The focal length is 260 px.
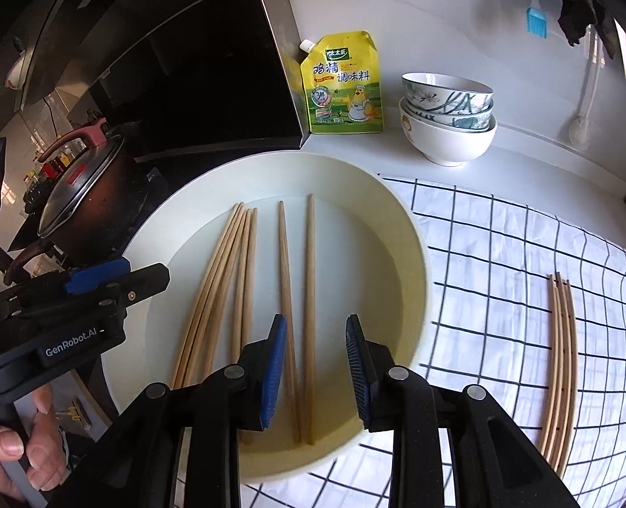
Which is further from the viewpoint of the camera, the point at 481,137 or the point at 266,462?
the point at 481,137

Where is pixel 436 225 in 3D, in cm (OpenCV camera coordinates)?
(13.3, -3.2, 25.4)

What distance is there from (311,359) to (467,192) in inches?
9.53

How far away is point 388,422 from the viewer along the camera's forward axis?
62 millimetres

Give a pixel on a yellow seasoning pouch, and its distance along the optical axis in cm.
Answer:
(344, 83), 34.3 cm

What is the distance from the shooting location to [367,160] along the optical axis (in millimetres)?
348

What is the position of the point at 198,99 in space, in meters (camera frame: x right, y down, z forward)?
(-0.208, -0.284, 0.377)

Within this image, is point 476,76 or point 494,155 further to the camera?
point 494,155

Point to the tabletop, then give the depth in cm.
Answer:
[356,144], 37.6 cm

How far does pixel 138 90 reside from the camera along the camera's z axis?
38.6 centimetres

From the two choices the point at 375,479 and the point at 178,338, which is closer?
the point at 375,479

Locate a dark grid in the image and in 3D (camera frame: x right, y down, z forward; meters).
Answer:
(504, 247), at (0.205, -0.009, 0.222)

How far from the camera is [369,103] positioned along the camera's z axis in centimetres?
35.0

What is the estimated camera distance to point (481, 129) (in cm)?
23.1

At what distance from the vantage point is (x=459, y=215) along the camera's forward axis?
0.250 metres

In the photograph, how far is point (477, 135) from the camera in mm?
232

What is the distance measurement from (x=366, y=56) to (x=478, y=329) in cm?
38.6

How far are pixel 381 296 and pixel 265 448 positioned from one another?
153mm

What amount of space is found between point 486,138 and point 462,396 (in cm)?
30.2

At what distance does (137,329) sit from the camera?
0.717ft
